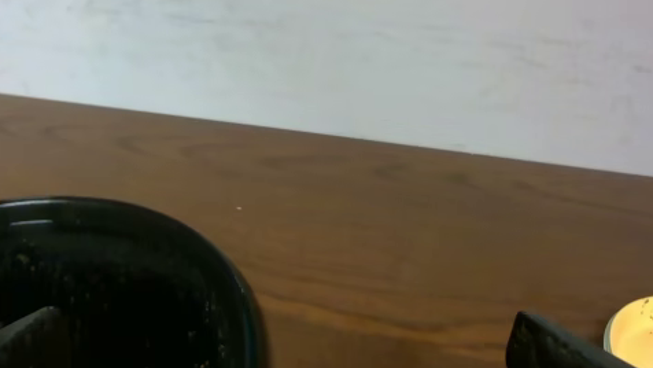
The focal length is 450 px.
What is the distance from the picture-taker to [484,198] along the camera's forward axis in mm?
509

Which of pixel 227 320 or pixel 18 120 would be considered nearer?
pixel 227 320

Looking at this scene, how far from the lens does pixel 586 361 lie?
0.08 meters

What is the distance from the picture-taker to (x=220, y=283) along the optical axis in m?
0.33

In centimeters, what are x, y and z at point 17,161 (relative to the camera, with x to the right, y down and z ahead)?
(-36.0, -2.6, 48.3)

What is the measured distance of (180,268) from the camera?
1.133 feet

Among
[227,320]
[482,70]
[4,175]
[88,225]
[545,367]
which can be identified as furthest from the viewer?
[482,70]

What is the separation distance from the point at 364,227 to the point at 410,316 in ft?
0.38

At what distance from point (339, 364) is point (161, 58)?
478 millimetres

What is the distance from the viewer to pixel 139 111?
636 millimetres

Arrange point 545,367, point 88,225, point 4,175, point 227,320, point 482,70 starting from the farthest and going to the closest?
point 482,70, point 4,175, point 88,225, point 227,320, point 545,367

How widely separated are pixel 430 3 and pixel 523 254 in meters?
0.29

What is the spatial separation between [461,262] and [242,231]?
19.9 centimetres

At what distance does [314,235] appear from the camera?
419 mm

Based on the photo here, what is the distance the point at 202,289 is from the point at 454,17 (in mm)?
411

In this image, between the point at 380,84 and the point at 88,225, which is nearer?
the point at 88,225

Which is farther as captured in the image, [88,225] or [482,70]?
[482,70]

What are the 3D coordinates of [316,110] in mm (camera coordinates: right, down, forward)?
(-15, -98, 598)

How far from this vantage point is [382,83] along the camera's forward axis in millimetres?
570

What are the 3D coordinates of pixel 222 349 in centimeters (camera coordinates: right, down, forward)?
(-6.7, 10.7, 28.3)

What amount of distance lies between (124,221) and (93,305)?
0.09 metres

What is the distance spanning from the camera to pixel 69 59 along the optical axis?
613mm

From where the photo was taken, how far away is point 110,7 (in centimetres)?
56.8
